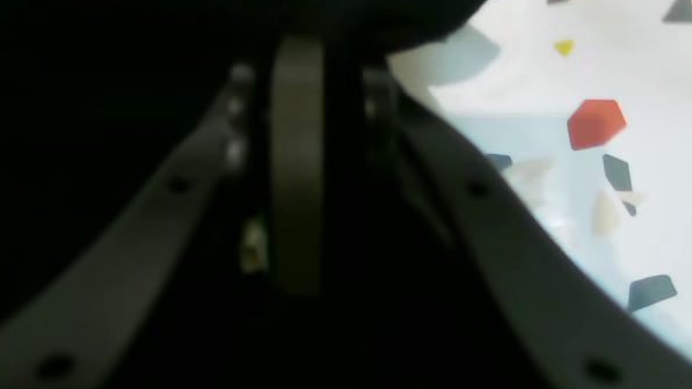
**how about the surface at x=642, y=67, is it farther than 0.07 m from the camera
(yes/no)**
yes

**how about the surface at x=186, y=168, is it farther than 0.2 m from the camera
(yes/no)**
no

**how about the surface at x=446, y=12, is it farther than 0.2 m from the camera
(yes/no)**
no

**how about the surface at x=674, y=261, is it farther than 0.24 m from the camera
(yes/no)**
no

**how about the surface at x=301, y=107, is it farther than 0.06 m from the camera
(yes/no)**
yes

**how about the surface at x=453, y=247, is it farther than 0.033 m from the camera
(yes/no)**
yes

